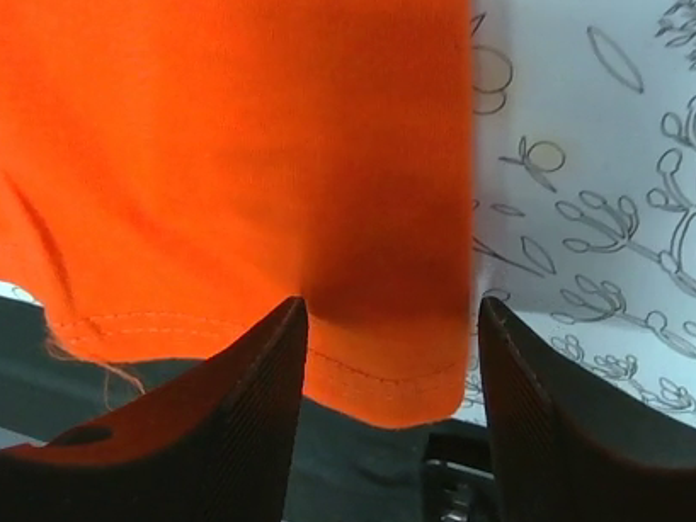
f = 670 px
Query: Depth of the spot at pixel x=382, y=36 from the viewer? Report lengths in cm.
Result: 11.2 centimetres
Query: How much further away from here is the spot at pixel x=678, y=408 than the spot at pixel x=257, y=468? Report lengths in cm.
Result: 5.7 centimetres
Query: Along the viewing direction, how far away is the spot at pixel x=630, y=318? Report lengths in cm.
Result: 14.1 centimetres
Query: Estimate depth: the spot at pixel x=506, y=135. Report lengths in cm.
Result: 11.9 centimetres
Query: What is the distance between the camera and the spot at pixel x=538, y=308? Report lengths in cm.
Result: 14.9 centimetres
